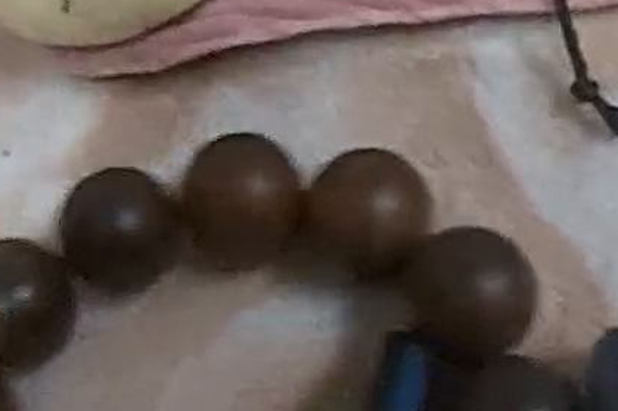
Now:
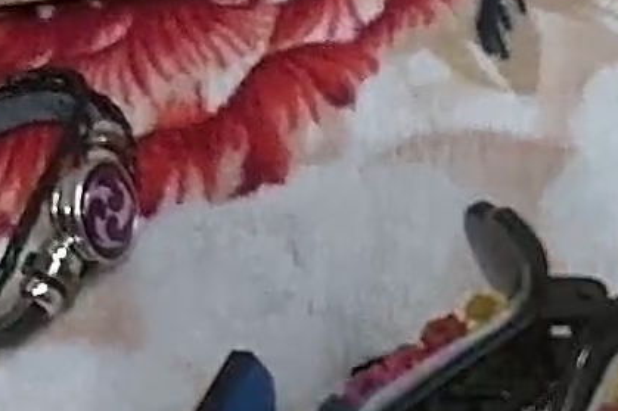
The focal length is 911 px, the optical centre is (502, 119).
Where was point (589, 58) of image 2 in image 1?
out of view
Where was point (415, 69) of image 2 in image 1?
out of view
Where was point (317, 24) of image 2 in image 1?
out of view
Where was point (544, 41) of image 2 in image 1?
out of view
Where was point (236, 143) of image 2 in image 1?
out of view
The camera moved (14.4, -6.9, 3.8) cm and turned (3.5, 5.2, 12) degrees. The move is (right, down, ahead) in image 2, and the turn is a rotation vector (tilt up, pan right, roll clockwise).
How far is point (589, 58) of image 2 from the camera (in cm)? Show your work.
Same point in image 1: out of view, so can't triangulate
Depth ≈ 20.0 cm
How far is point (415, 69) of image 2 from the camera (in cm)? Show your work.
Same point in image 1: out of view, so can't triangulate
Depth ≈ 19.9 cm
